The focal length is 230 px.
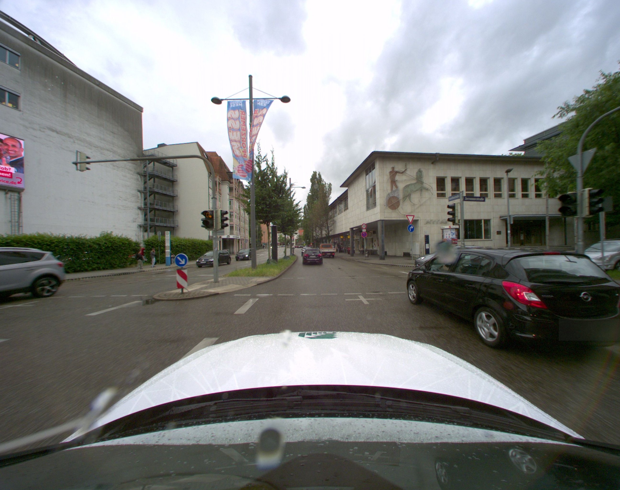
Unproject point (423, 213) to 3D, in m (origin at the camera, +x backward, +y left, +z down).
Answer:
(-22.57, -10.57, -2.92)

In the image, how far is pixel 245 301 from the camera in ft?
22.0

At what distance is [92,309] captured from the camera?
611cm

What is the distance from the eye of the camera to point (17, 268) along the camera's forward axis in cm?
724

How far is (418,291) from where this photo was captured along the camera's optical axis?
5.63 meters

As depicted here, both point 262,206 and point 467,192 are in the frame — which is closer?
point 262,206

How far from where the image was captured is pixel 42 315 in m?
5.58

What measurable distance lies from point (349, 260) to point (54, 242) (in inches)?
974

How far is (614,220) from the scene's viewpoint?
818 inches

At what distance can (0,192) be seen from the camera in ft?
79.0

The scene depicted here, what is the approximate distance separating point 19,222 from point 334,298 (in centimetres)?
3781

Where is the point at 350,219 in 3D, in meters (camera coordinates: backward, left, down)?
(-31.90, -4.91, -3.21)

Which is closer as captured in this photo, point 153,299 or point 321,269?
point 153,299

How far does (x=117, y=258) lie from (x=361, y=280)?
20.9 m

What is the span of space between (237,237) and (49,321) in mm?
49616

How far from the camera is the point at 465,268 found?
4.22m

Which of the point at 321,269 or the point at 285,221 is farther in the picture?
the point at 285,221

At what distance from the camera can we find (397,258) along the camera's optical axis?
24048 millimetres

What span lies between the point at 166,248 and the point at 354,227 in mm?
21218

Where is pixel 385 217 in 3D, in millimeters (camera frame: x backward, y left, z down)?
(-22098, -6814, -2443)

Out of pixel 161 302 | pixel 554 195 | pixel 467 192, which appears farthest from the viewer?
pixel 467 192

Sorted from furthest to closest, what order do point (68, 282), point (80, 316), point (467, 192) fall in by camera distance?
1. point (467, 192)
2. point (68, 282)
3. point (80, 316)

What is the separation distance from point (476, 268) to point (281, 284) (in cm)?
709
